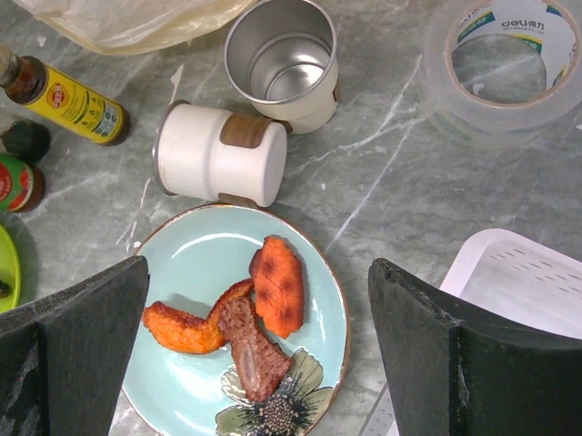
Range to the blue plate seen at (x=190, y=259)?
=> 33.3 cm.
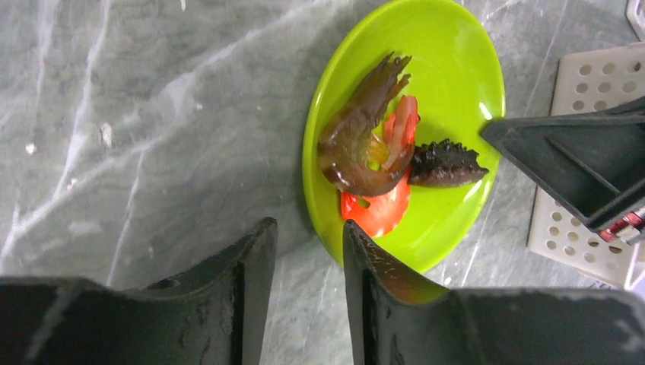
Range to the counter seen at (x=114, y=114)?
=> 10.8 cm.
